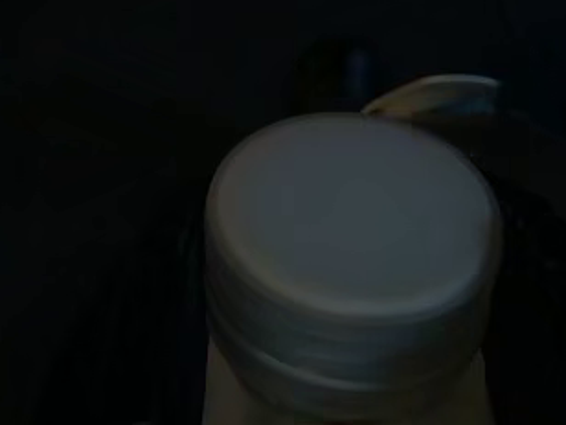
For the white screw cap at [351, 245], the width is 3 cm.
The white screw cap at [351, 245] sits 8 cm from the camera.
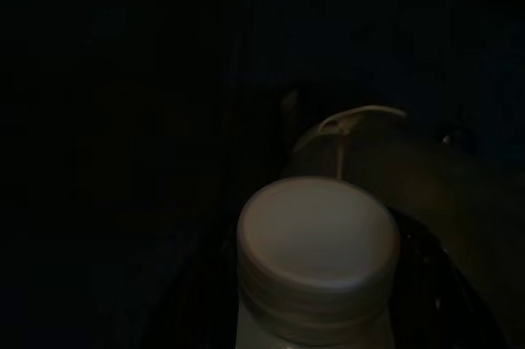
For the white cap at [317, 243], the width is 3 cm.
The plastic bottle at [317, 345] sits 9 cm from the camera.
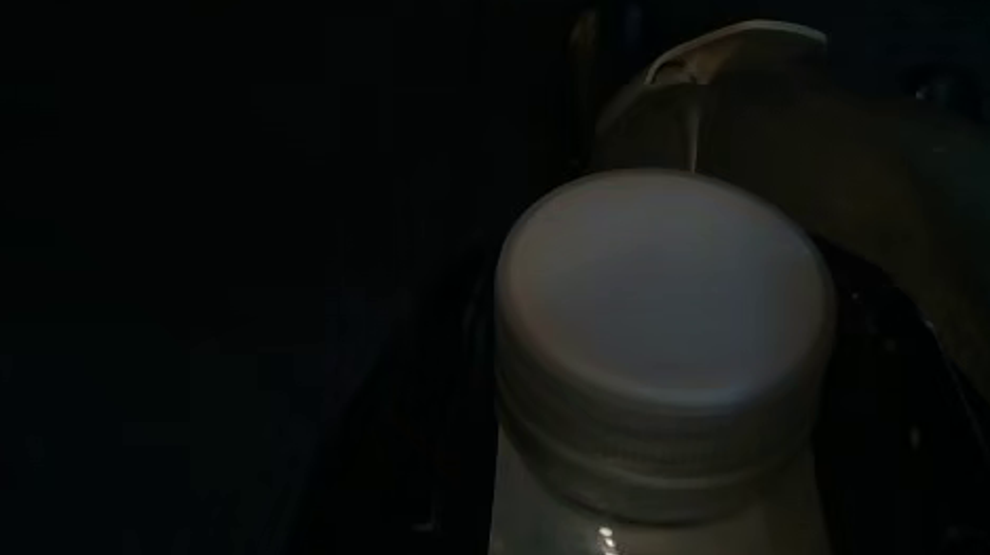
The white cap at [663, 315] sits 8 cm from the camera.
